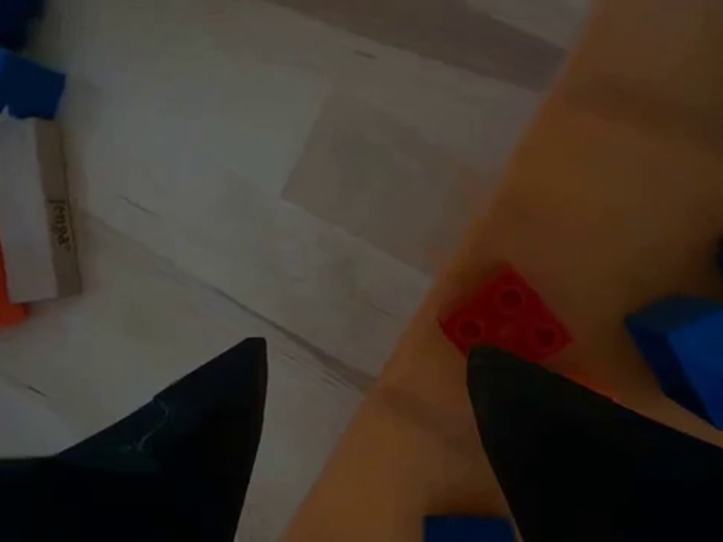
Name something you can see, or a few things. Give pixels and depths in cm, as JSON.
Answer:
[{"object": "small red brick", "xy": [503, 322], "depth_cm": 16.8}]

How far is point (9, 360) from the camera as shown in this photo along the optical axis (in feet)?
0.702

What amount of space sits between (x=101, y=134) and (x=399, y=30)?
13.0 centimetres

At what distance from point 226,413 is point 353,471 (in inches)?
5.34

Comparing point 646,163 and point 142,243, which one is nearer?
point 646,163

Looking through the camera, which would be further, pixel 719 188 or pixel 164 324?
pixel 164 324

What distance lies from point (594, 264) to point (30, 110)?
0.228m

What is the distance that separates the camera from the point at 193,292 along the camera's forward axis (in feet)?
0.655

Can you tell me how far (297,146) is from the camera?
190 mm

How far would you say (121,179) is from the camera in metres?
0.201

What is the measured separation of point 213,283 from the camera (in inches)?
7.81

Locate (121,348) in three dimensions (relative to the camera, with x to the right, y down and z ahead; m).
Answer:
(-0.105, 0.034, 0.206)

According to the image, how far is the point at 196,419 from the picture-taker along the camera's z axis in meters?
0.066

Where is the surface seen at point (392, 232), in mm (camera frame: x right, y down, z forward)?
(11, -15, 188)

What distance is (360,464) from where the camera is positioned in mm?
195

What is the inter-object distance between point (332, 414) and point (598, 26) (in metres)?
0.172

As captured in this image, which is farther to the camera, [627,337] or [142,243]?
[142,243]

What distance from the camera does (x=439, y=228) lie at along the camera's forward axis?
0.185 meters
